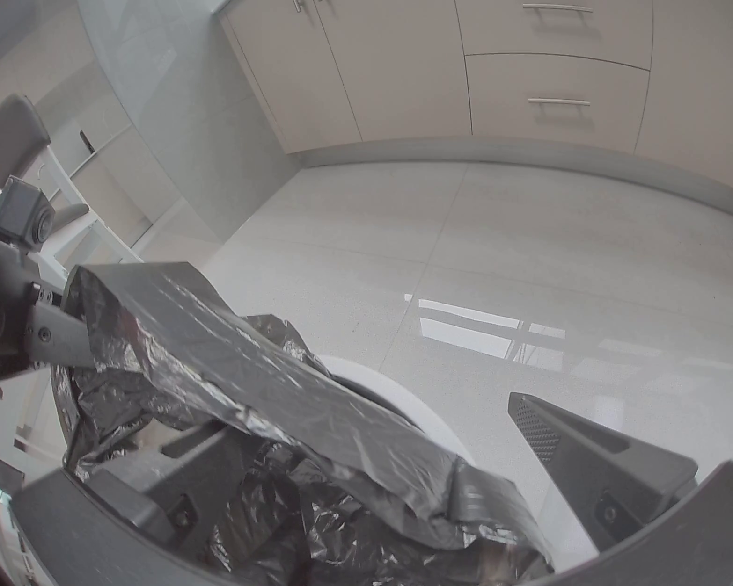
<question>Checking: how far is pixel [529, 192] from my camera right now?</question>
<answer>51.4 cm.</answer>
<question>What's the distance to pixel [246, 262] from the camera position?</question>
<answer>72.3 cm, roughly.</answer>
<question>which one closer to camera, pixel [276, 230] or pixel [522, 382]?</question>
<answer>Closer: pixel [522, 382]</answer>
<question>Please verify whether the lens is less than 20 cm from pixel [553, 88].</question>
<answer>No.</answer>
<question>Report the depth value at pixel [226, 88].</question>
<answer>I'd say 64.8 cm.</answer>
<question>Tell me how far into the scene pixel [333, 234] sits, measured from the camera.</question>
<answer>Depth: 65.5 cm.</answer>
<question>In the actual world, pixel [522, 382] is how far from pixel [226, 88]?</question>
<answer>The distance is about 121.1 cm.</answer>
